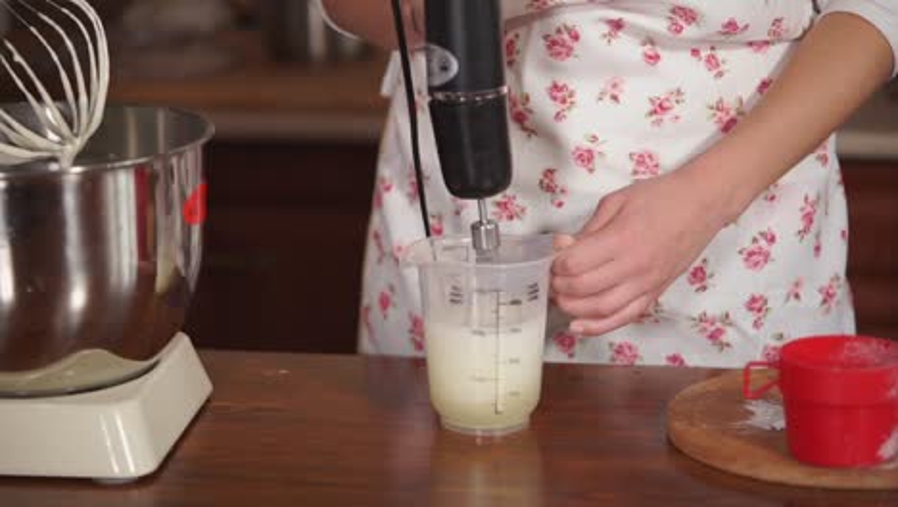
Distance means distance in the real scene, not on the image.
- Find the distance between the point at (0, 189) and the point at (442, 383). Round it.
- 1 ft
- Depth of the measuring jug from the viewer?
[A] 6 ft
[B] 11 ft
- A
- Taking 3 ft as the threshold, is the point at (50, 335) beyond it from the camera?
[A] No
[B] Yes
- B
- Which has more distance from the camera: the point at (0, 189) or the point at (590, 64)?
[A] the point at (0, 189)
[B] the point at (590, 64)
- B
- Measure how far the point at (50, 335) and the point at (590, 64) are from each other.
[A] 2 ft
[B] 4 ft
- A
- From the camera, how far is the point at (442, 383)?
[A] 3 ft
[B] 6 ft
- B
